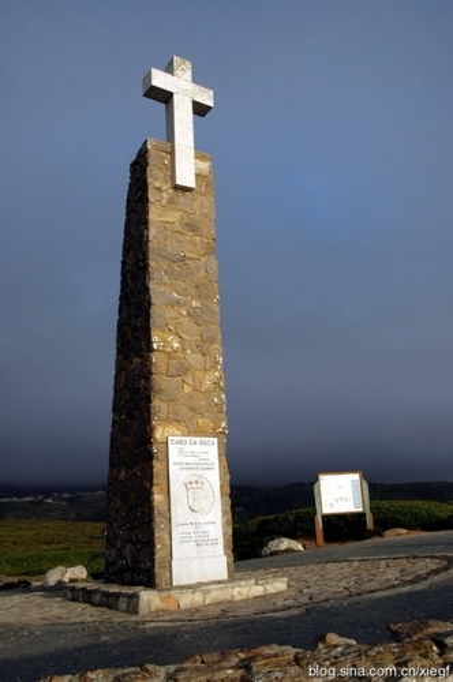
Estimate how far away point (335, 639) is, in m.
3.94
